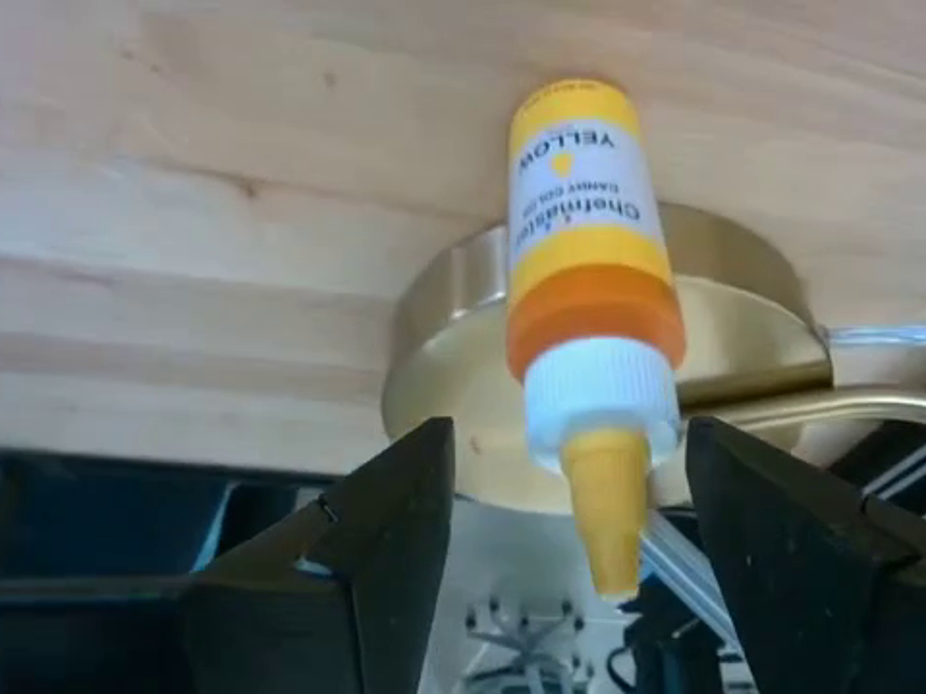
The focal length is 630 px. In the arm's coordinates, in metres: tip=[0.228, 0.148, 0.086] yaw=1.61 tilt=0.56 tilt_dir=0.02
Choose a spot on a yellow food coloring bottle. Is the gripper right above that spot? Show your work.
Yellow food coloring bottle: at (573, 193)
Going straight down, the gripper lands at: (586, 453)
Gap right in the picture ~ -0.001 m
Gap up in the picture ~ 0.015 m
Picture right, in the arm's axes = (cos(yaw), sin(yaw)) = (cos(1.61), sin(1.61)) = (-0.039, 0.999)
Picture up, in the arm's axes = (-sin(yaw), cos(yaw)) = (-0.999, -0.039)
Move = gap right * picture right + gap up * picture up = -0.001 * (-0.039, 0.999) + 0.015 * (-0.999, -0.039) = (-0.015, -0.002) m
Goal = tip + move = (0.228, 0.148) + (-0.015, -0.002) = (0.213, 0.146) m
Distance to move = sqrt((-0.015)**2 + (-0.002)**2) = 0.015 m
Lined up (within 0.02 m)? 0.015 < 0.02, so yes
